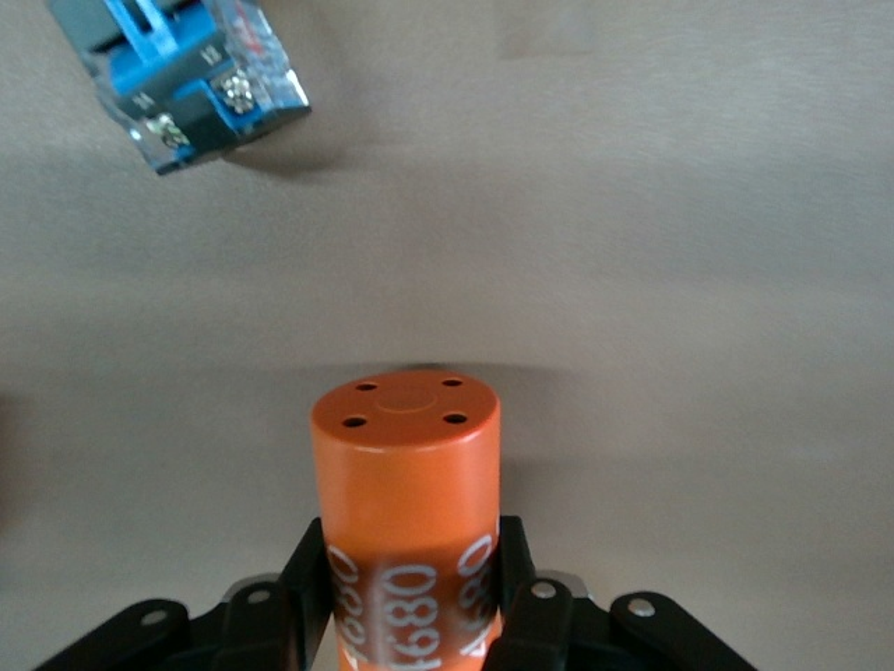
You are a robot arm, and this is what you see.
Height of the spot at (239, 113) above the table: 3.4 cm
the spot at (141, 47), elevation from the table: 3.9 cm
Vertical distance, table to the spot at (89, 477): 0.0 cm
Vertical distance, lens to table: 14.9 cm
